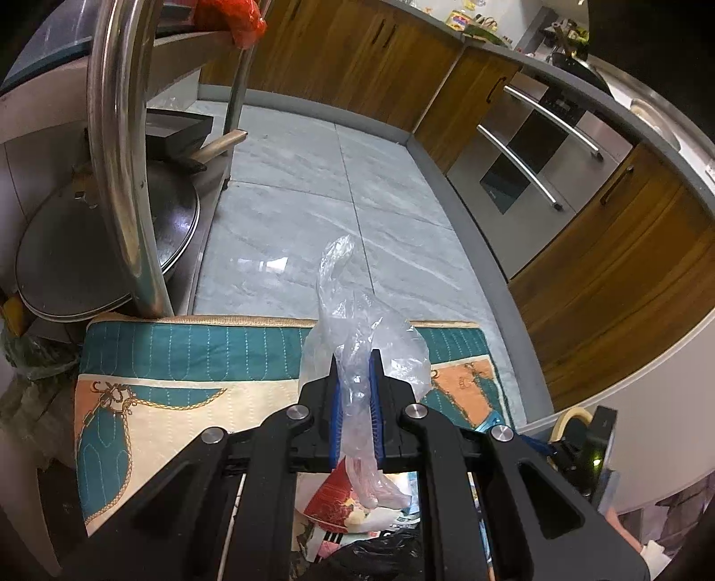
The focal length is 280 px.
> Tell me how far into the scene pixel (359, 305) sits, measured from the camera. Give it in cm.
12.5 cm
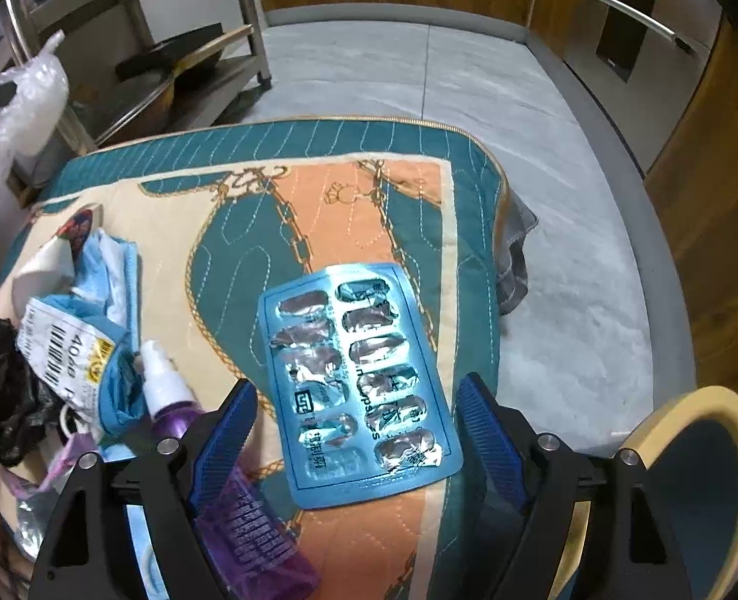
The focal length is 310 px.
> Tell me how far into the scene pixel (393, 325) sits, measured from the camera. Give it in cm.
12.8 cm
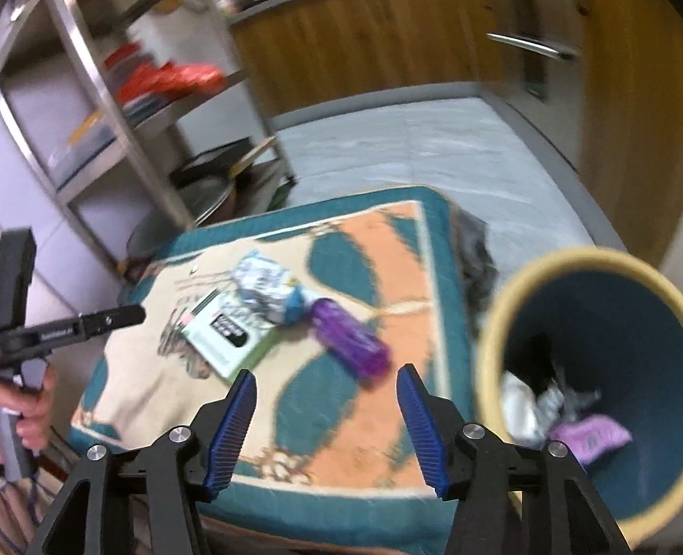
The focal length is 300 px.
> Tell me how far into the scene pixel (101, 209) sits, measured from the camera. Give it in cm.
63.8 cm
